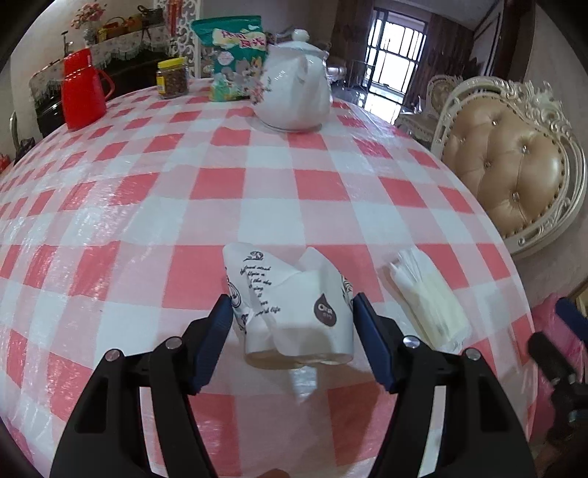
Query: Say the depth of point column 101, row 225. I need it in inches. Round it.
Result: That's 7 in.
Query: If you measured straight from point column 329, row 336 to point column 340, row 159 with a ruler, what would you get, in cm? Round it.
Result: I get 26 cm.
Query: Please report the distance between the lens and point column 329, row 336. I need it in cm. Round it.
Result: Point column 329, row 336 sits about 8 cm away.
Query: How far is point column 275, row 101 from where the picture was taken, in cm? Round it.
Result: Maybe 27 cm.
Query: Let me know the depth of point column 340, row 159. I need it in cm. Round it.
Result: 29 cm from the camera.
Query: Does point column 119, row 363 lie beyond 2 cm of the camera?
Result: yes
